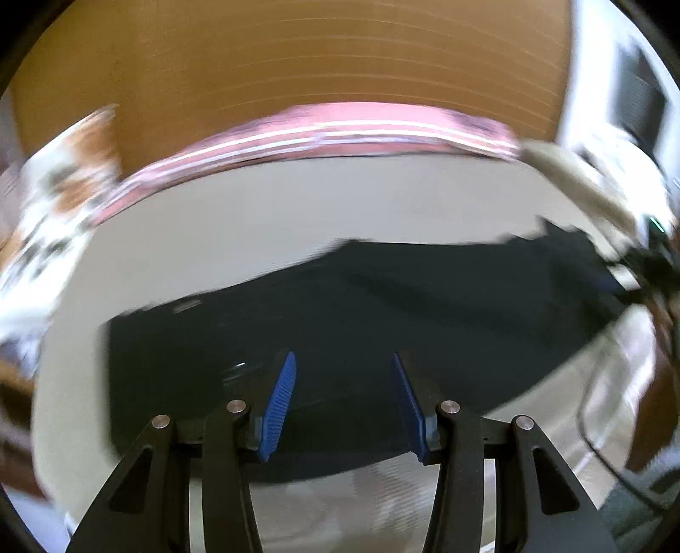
Depth to the surface at [351, 343], please.
A: 217 millimeters
B: 57 millimeters
C: 111 millimeters
A: 217 millimeters
Depth to the white bed sheet at [255, 213], please.
A: 382 millimeters
B: 705 millimeters
A: 382 millimeters
Depth to the surface at [214, 133], please.
A: 311 millimeters
B: 532 millimeters
B: 532 millimeters
Depth to the surface at [420, 286], please.
A: 263 millimeters
B: 549 millimeters
C: 126 millimeters
D: 1148 millimeters
A: 263 millimeters
